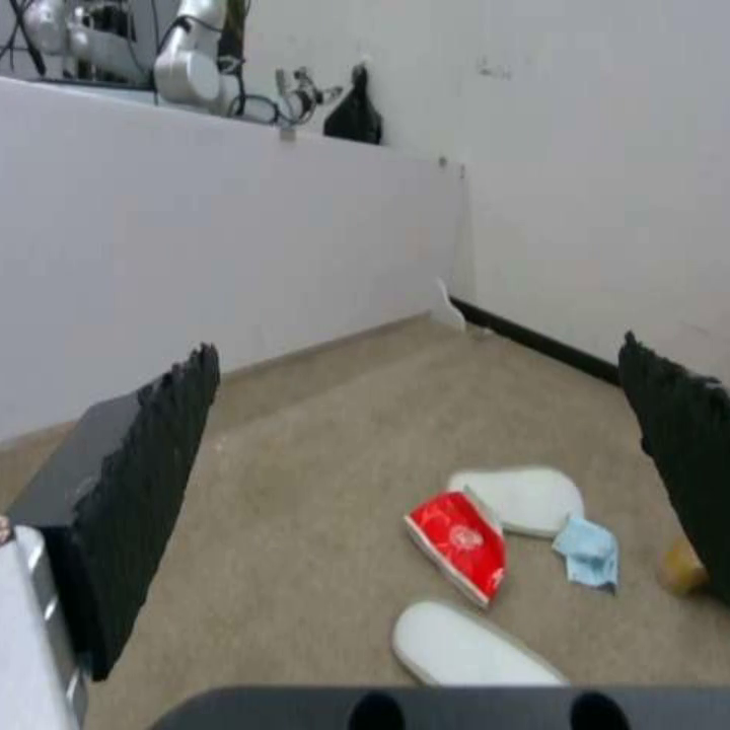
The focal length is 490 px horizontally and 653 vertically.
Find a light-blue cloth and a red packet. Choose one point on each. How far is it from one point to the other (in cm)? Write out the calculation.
Light-blue cloth: pixel (589, 549), depth ≈ 78.9 cm
Red packet: pixel (457, 530), depth ≈ 75.1 cm
Offset in the image plane ≈ 21.9 cm
Depth offset = 78.9 - 75.1 = 3.8 cm
Distance = sqrt(offset in the image plane^2 + depth offset^2) = sqrt(21.9^2 + 3.8^2) = 22.2 cm
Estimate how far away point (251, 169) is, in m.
1.007
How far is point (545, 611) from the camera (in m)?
0.706
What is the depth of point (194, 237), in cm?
93.2
